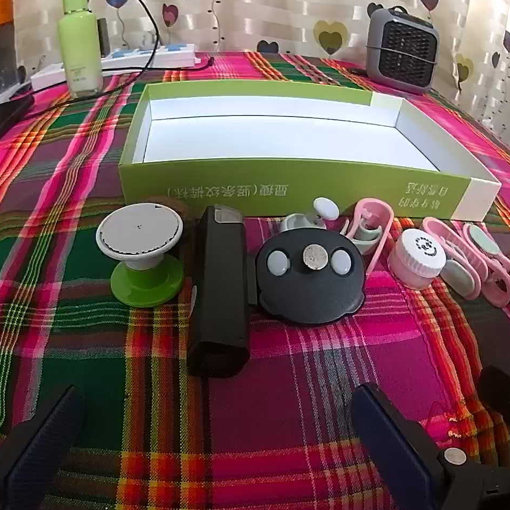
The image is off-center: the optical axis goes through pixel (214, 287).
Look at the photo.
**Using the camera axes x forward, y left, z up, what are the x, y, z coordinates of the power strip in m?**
(0.371, 0.104, 0.334)

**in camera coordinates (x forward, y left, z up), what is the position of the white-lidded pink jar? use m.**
(0.131, -0.093, 0.016)

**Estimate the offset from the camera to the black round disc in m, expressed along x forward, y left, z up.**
(0.127, -0.037, 0.008)

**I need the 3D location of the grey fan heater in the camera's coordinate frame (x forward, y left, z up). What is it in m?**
(0.332, -0.276, 0.361)

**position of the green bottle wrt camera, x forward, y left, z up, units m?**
(0.269, 0.158, 0.289)

